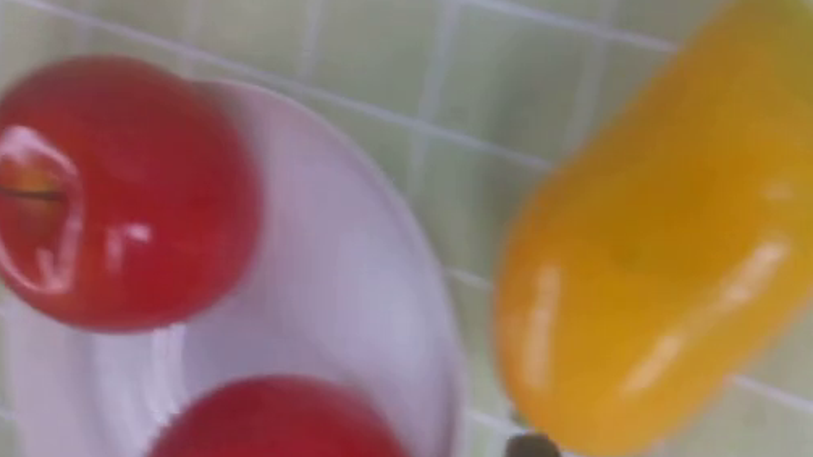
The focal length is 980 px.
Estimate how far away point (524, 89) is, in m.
0.306
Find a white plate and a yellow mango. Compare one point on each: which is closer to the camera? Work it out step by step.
White plate: pixel (343, 301), depth: about 33.6 cm
Yellow mango: pixel (666, 252), depth: about 23.2 cm
Compare the depths: 23.2 < 33.6
Closer to the camera: yellow mango
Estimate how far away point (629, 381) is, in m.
0.237
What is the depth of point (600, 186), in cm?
24.2
